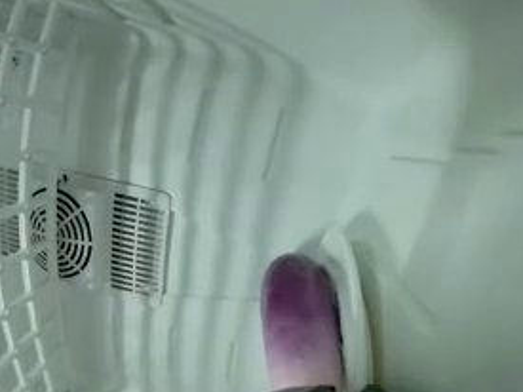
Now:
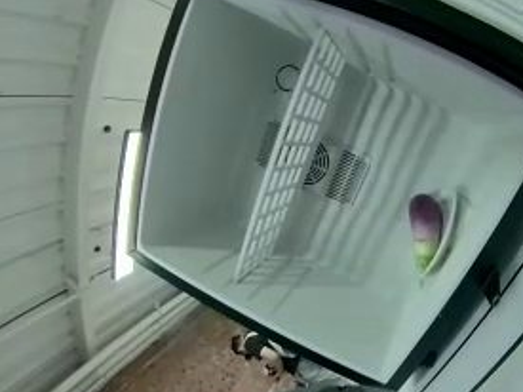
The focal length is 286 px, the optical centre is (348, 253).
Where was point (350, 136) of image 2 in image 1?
[119, 161]
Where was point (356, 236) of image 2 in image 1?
[192, 348]
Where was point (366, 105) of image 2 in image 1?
[135, 90]
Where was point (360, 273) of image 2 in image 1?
out of view
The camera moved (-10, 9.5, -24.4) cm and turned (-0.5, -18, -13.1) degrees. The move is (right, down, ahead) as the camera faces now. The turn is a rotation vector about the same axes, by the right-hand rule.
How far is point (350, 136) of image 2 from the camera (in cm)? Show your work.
Match in image 1: (119, 161)
Lens distortion: too large to triangulate
Depth ≈ 47.7 cm
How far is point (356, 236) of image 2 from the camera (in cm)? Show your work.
Match in image 1: (192, 348)
Lens distortion: too large to triangulate
Depth ≈ 54.0 cm
